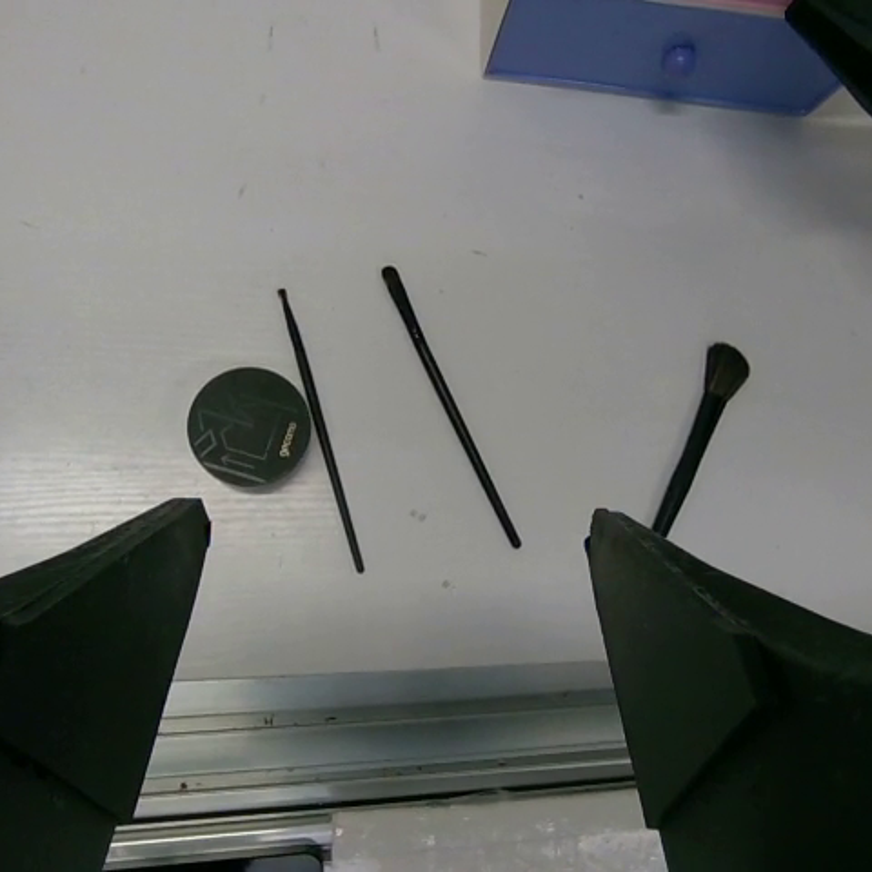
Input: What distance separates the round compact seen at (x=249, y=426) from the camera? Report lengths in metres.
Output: 0.362 m
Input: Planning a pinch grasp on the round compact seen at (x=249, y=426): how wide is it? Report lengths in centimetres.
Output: 6.1 cm
